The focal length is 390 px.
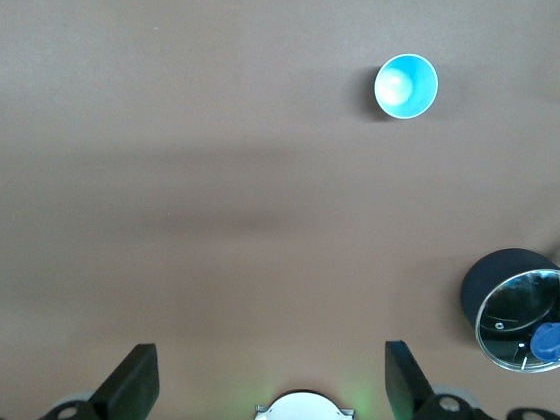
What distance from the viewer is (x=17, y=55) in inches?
22.86

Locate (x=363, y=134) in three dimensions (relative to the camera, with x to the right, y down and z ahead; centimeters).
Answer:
(12.3, -11.1, 56.4)

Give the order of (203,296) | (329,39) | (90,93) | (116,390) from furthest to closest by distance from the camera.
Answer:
(203,296), (90,93), (329,39), (116,390)

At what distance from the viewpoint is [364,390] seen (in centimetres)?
70.0

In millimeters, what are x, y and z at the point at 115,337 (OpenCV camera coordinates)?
(-298, 232, 716)

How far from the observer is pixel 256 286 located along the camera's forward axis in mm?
656

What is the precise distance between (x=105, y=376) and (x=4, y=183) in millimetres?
391

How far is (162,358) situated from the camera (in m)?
0.719

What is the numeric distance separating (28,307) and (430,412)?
79.6cm

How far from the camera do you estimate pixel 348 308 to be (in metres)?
0.652

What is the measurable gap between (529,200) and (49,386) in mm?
920

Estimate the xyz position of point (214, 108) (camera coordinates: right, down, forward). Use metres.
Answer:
(-0.096, -0.150, 0.575)

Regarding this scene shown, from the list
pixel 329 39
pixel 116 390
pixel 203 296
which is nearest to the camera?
pixel 116 390

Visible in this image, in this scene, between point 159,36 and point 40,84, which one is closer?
point 159,36

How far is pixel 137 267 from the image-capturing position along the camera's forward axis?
0.668m

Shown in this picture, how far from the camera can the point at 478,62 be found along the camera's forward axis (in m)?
0.519

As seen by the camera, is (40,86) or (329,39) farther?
(40,86)

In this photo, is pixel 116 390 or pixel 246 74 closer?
pixel 116 390

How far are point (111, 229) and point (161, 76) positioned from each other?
263 millimetres

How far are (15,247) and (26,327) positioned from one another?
16.0 cm

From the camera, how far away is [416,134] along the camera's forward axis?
0.557m

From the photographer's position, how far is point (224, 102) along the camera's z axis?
22.48 inches

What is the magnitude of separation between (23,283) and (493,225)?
2.623ft
